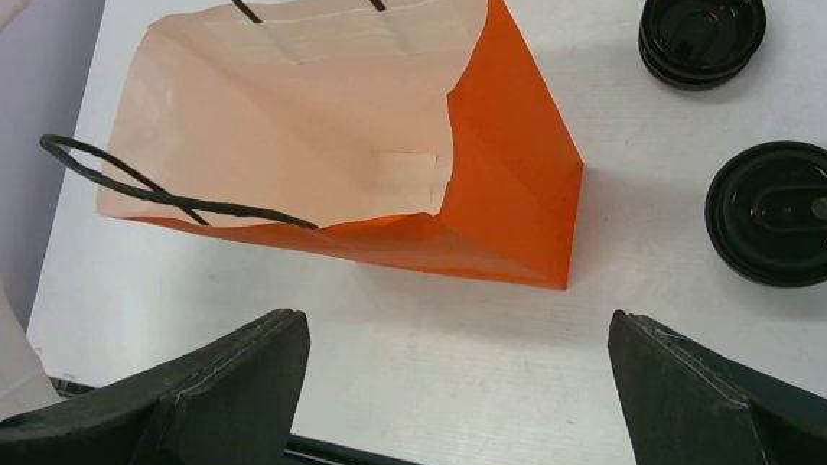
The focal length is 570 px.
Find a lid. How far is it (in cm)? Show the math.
Position in the image: (787, 208)
Edge pixels: (788, 142), (788, 286)
Size in pixels = 286 − 142 = 144 px
True size ≈ 8.5 cm
Distance = focal length × true size ÷ size in pixels = 570 × 8.5 ÷ 144 = 33.6 cm
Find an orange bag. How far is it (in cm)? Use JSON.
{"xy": [399, 133], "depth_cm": 47.2}
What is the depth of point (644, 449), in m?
0.12
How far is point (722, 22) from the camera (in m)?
0.43
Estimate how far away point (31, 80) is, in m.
0.73
